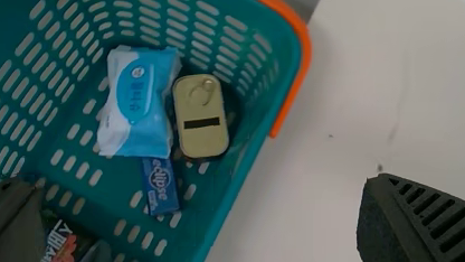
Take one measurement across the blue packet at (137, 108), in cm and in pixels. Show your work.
True span ≈ 12.8 cm
Edge pixels: (132, 155), (144, 49)
Span in the image = √((144 - 132)² + (155 - 49)²) = 107 px
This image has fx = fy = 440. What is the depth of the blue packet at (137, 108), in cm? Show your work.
Distance = focal length × true span / span in the image = 440 × 12.8 / 107 = 52.6 cm
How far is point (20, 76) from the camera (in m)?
0.42
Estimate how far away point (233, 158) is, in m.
0.40
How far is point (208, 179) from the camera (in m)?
0.52
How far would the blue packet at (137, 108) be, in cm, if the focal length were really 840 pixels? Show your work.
Distance = focal length × true span / span in the image = 840 × 12.8 / 107 = 100.5 cm
